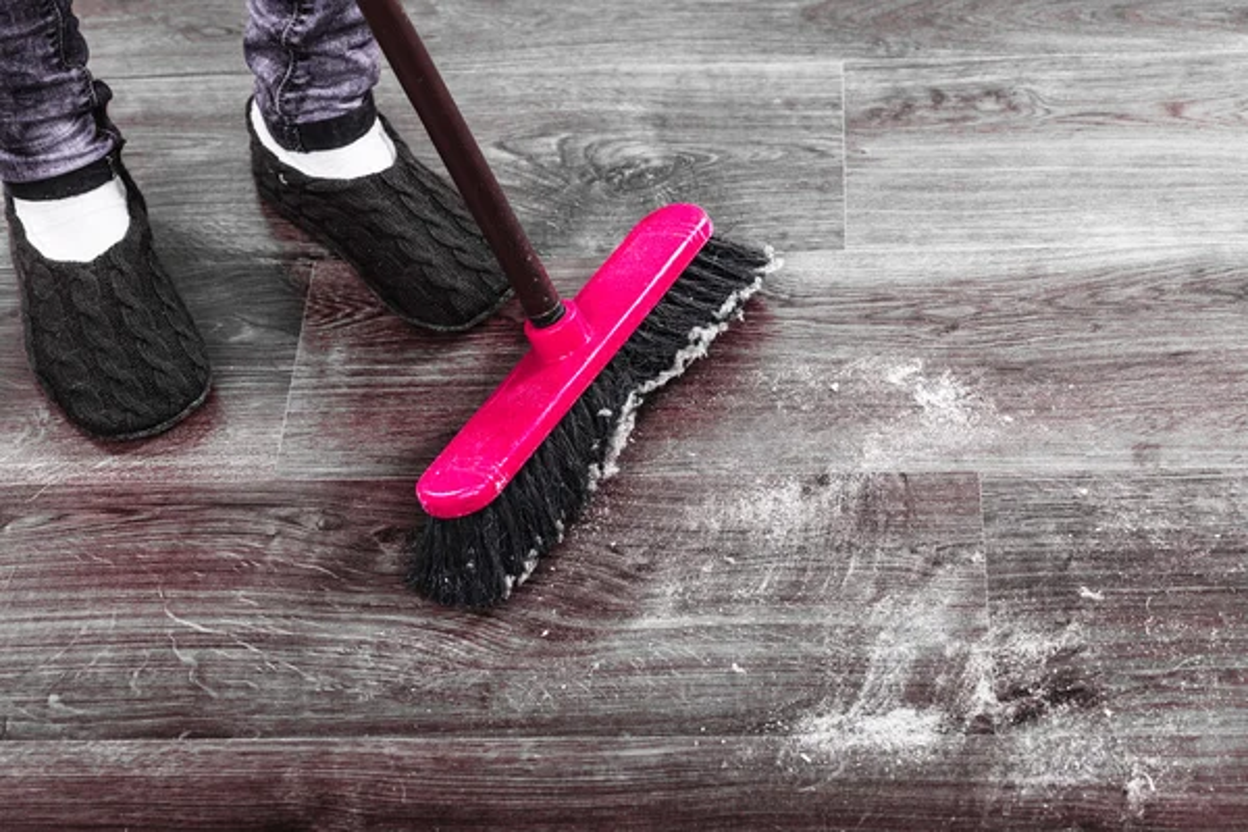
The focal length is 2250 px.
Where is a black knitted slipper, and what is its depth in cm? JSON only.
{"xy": [394, 236], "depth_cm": 160.0}
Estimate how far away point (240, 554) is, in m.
1.513
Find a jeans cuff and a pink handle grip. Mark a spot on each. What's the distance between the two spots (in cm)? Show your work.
Jeans cuff: at (327, 130), depth: about 159.1 cm
Pink handle grip: at (562, 362), depth: about 147.6 cm
Offset across the image: about 23.8 cm
Depth offset = 159.1 - 147.6 = 11.5 cm
Total distance = sqrt(offset across the image^2 + depth offset^2) = sqrt(23.8^2 + 11.5^2) = 26.4 cm
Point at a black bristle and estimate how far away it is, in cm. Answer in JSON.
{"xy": [579, 442], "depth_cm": 148.5}
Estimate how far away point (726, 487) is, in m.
1.502
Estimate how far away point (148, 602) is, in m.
1.497
